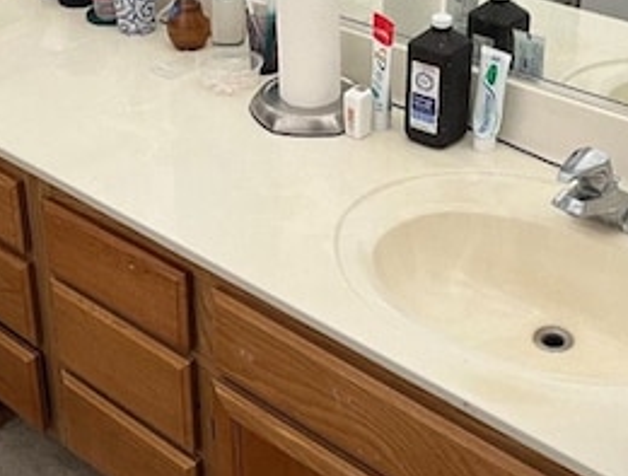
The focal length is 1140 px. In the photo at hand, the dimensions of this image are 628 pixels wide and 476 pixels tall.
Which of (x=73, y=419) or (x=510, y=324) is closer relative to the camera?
(x=510, y=324)

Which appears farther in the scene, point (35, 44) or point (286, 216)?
point (35, 44)

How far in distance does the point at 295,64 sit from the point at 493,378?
0.61 metres

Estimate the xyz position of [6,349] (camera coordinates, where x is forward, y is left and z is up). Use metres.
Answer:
(1.86, 0.50, -0.18)

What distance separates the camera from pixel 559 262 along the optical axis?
4.67 ft

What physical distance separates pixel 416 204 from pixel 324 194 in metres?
0.12

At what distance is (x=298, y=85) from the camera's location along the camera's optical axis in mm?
1630

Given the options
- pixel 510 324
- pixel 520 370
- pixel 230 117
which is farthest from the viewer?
pixel 230 117

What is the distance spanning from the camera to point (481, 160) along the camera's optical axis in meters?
1.56

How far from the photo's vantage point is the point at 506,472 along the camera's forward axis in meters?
1.18

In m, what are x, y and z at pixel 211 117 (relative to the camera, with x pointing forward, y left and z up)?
(1.68, 0.15, 0.18)

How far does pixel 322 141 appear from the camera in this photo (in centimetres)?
161

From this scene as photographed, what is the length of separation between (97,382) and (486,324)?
2.01 ft

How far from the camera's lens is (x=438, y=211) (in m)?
1.45

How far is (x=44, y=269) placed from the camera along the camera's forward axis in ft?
5.59

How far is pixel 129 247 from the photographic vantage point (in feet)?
4.92

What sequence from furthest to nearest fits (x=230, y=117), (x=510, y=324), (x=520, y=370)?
(x=230, y=117)
(x=510, y=324)
(x=520, y=370)

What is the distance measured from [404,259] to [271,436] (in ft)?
0.89

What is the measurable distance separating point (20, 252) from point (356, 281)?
2.09 feet

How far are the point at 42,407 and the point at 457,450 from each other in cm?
87

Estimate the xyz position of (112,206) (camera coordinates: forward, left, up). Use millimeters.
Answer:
(1477, 263, 41)

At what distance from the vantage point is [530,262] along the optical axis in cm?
144
